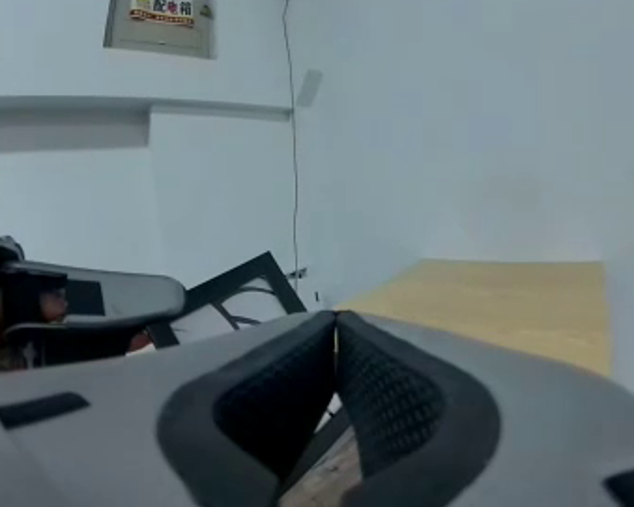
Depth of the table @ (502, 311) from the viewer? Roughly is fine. The table @ (502, 311) sits about 55 centimetres away.
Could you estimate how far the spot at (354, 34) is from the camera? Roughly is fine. About 98 centimetres.
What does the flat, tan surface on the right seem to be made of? Wood or a wood-like board
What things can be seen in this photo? A gripper with dark textured finger pads, part of another grey and black device, a tan surface, a black-framed object, pale walls, a hanging cord and a panel with a sign on it.
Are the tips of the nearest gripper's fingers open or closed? Closed, with the tips touching
